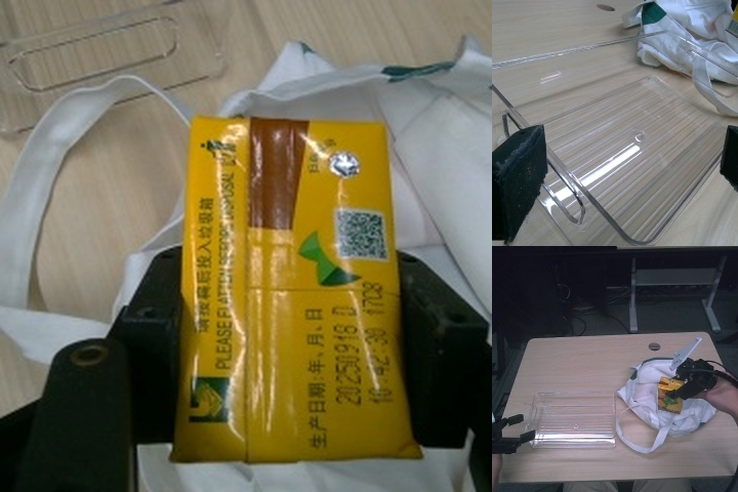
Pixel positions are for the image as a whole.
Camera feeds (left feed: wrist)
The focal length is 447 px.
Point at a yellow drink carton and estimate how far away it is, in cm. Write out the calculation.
Location: (288, 298)
Edges: (297, 121), (297, 460)
Apparent span = 460 - 121 = 339 px
Actual span ≈ 6.1 cm
Depth = focal length · actual span / apparent span = 447 · 6.1 / 339 = 8.0 cm
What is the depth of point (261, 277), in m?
0.080
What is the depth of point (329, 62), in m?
0.273
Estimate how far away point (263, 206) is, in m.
0.083
